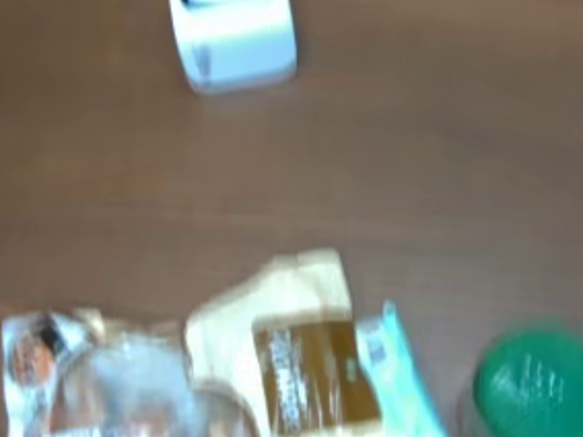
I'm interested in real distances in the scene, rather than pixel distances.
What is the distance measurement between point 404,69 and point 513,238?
162 mm

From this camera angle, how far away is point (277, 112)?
51.9cm

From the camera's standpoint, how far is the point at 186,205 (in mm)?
491

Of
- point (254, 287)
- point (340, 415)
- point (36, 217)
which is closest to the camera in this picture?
point (340, 415)

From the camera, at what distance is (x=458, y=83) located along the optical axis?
20.24 inches

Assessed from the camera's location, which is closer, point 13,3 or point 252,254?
point 252,254

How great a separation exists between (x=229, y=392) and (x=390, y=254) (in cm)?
14.4

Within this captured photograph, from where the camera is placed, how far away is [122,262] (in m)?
0.475

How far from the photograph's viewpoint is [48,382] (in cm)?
41.6

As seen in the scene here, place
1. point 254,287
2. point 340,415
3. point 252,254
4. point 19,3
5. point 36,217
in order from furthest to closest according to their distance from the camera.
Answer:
point 19,3 → point 36,217 → point 252,254 → point 254,287 → point 340,415

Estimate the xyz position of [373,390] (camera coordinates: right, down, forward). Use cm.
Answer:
(4.8, 9.9, 39.4)

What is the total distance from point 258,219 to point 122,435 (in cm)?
16.8

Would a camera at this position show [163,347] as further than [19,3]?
No

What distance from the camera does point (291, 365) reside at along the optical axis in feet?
1.278

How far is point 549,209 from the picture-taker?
0.460 m

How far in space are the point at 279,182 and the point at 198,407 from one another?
0.171m

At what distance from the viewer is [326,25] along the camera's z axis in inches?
21.80

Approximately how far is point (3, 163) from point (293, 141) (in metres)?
0.230

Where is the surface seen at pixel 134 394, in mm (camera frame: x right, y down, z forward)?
(-94, 106, 411)

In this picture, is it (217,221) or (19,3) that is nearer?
(217,221)

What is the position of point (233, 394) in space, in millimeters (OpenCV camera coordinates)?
(-33, 99, 387)

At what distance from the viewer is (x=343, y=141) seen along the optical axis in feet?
1.646

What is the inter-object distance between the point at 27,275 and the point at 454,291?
29.6cm
